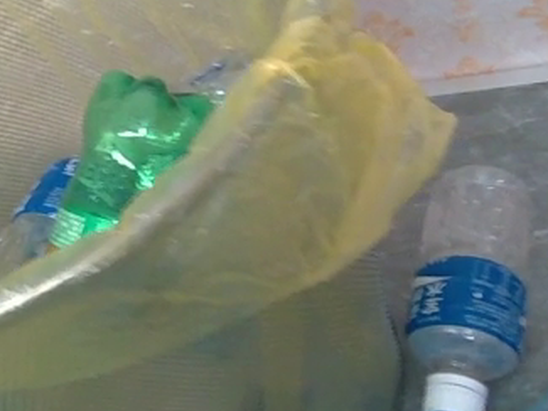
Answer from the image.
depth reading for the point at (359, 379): 13 in.
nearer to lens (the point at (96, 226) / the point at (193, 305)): The point at (193, 305).
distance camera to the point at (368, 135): 9 in.
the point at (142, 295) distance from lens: 7 in.
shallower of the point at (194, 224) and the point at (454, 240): The point at (194, 224).
